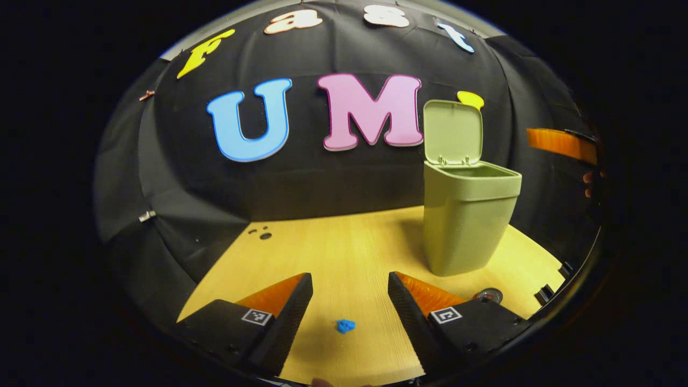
depth of the surface at (371, 293) - 34.0 centimetres
the surface at (301, 233) depth estimate - 62.9 centimetres
camera range to the surface at (415, 186) - 66.3 centimetres
